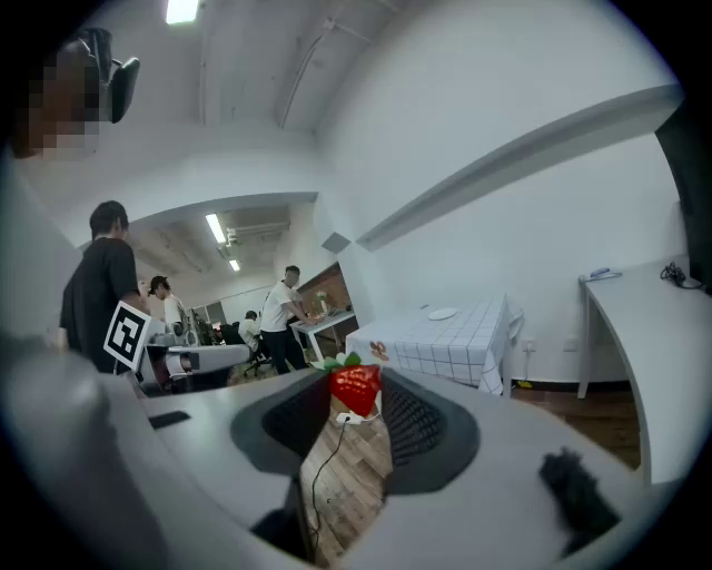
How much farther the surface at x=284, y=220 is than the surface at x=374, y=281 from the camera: 198 centimetres.
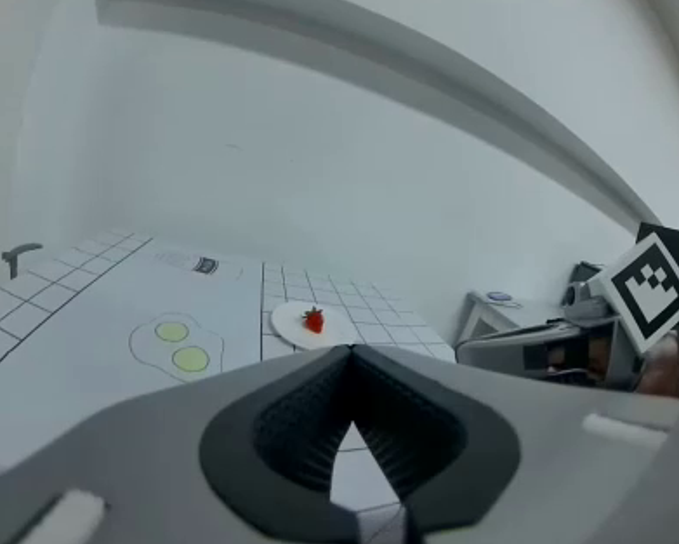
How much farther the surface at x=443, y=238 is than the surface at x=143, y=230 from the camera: 20 centimetres.
